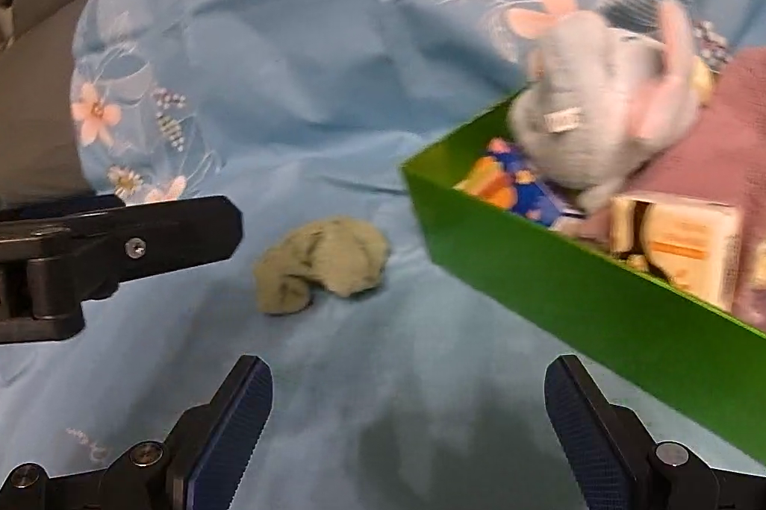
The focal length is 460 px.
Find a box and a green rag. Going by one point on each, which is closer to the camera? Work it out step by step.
Box: at (755, 391), depth ~ 12.2 cm
Green rag: at (336, 253), depth ~ 25.9 cm
Compare the depths: 12.2 < 25.9
Closer: box
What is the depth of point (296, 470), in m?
0.201
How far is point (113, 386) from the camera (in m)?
0.281
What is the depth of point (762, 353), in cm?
11.2
